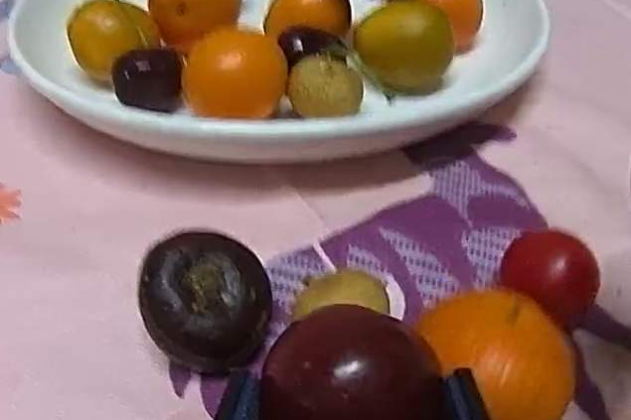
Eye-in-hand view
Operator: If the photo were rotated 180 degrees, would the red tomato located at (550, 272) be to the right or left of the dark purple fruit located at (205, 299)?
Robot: Left.
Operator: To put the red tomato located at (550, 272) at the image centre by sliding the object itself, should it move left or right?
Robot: Left.
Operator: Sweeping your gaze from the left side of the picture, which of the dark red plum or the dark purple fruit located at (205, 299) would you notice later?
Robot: The dark red plum.
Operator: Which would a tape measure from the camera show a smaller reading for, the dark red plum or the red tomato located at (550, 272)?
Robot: The dark red plum.
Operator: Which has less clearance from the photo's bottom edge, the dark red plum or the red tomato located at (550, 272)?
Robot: The dark red plum.
